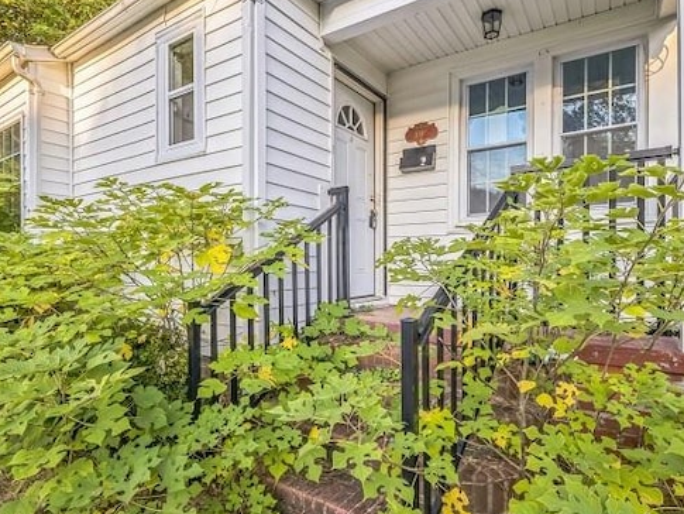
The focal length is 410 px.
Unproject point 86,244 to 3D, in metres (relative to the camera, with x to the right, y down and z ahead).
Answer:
(-1.69, -0.08, 2.73)

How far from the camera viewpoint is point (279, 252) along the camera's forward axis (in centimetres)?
261

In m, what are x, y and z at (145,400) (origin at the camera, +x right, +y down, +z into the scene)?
(-0.91, 0.66, 1.92)

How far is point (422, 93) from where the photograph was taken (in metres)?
4.69

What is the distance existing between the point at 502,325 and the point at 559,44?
3614 millimetres

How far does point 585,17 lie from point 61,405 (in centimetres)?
485

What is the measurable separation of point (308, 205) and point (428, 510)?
108 inches

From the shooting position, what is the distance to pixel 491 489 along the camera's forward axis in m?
1.86

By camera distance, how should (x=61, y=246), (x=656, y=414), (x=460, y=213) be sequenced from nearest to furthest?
1. (x=656, y=414)
2. (x=61, y=246)
3. (x=460, y=213)

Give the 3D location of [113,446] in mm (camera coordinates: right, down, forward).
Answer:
(-1074, 892, 1963)

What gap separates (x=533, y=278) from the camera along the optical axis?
1.53m

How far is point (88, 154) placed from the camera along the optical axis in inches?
207

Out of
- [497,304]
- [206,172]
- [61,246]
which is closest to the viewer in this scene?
[497,304]

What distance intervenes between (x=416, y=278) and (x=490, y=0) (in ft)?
9.39

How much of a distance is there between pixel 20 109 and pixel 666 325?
301 inches

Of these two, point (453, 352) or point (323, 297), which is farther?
point (323, 297)

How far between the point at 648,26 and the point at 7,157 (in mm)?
8553

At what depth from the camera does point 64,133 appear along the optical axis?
556 cm

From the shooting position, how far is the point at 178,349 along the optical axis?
297cm

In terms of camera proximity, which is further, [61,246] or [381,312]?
[381,312]

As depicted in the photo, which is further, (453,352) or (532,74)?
(532,74)

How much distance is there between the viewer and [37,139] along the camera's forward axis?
17.5 ft

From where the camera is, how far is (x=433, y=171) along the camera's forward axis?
4.61 metres
